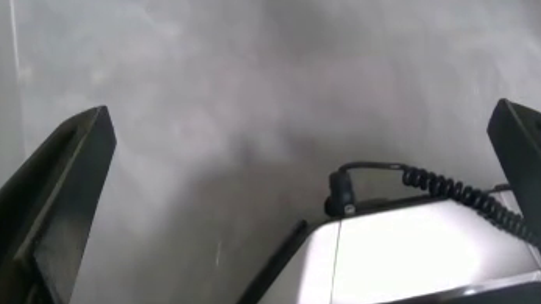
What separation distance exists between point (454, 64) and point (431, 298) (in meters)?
0.434

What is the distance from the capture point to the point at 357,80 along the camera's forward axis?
2.562ft

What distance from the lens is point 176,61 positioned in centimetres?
74.7

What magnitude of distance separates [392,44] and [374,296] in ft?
1.438

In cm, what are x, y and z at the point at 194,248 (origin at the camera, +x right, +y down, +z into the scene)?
(-10.8, 13.6, 72.3)

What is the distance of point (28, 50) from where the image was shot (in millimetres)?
718

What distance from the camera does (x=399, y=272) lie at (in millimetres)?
499

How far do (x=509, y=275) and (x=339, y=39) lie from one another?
0.423 metres

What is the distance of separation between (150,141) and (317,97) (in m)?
0.255

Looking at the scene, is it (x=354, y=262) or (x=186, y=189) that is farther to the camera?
(x=186, y=189)

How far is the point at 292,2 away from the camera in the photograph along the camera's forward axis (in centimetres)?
78.0

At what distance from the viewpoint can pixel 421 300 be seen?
500mm

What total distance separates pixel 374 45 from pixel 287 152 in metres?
0.216

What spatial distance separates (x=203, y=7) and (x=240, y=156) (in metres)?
0.232

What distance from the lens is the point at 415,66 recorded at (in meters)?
0.795

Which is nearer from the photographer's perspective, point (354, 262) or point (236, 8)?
point (354, 262)

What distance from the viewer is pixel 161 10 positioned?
750 mm

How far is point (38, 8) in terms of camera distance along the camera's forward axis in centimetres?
72.5

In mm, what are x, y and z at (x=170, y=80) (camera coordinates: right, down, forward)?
(-146, -105, 744)

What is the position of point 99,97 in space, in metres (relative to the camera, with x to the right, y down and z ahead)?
(-0.244, -0.078, 0.722)

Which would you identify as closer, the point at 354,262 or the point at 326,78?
the point at 354,262
